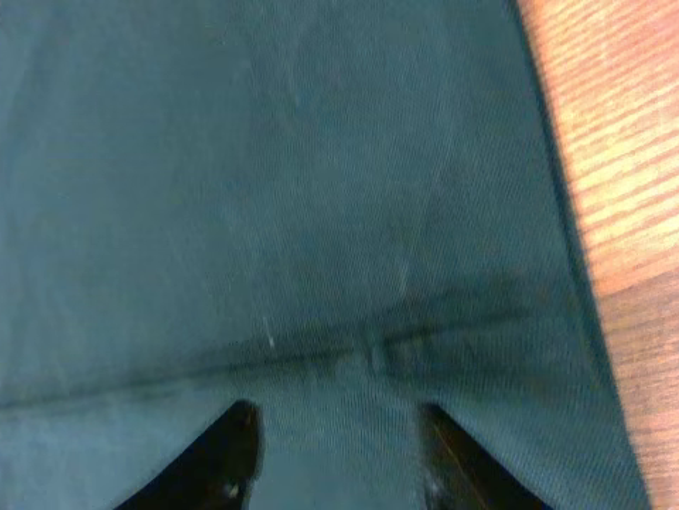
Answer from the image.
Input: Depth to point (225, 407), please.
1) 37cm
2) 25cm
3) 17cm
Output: 3)
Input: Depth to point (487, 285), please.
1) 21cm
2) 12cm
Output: 2)
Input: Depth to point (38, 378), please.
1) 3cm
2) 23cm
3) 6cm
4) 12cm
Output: 2)
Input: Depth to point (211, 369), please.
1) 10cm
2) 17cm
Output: 2)
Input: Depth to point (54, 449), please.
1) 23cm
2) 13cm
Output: 1)
